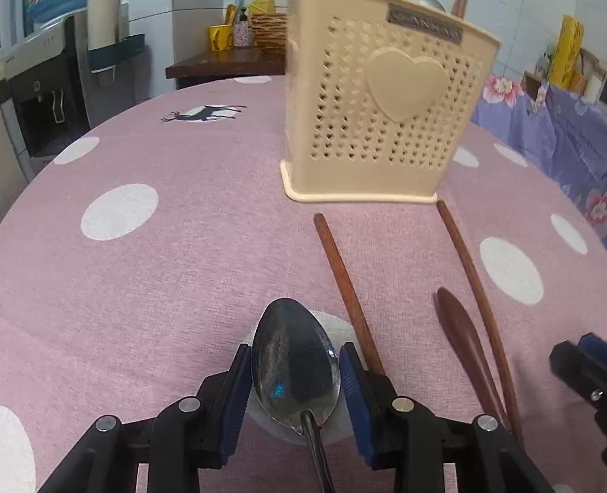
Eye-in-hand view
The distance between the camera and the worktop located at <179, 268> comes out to 163 mm.
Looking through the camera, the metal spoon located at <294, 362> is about 107 mm away.
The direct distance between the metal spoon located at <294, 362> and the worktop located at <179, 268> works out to 97 mm.
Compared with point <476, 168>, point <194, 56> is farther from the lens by 455 mm.
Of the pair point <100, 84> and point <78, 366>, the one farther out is point <100, 84>.
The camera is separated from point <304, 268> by 172 mm.
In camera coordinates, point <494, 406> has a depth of 111 mm.
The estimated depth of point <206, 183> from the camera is 227 mm.
